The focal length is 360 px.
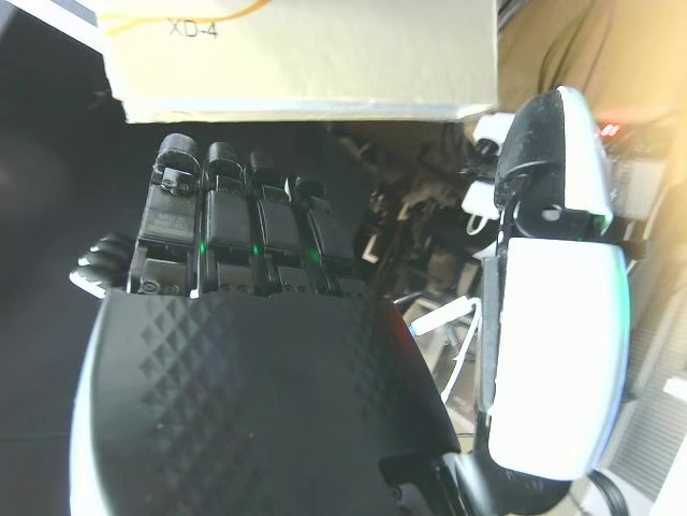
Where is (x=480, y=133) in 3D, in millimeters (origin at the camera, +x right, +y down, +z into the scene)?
(238, -282, 673)

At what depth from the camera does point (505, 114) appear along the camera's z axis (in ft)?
2.072

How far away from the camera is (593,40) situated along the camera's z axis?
1.624 feet

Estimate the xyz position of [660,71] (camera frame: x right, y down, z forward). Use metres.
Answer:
(0.395, -0.273, 0.442)

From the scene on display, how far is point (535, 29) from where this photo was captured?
2.065 feet

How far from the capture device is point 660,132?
1.475 ft

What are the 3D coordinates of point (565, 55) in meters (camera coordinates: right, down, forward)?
(0.326, -0.352, 0.538)

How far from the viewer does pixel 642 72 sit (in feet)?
1.490

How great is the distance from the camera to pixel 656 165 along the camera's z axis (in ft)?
1.516

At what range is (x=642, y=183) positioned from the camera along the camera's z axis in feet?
1.664

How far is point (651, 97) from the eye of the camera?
0.449 metres

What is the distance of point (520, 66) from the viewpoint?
2.118 feet
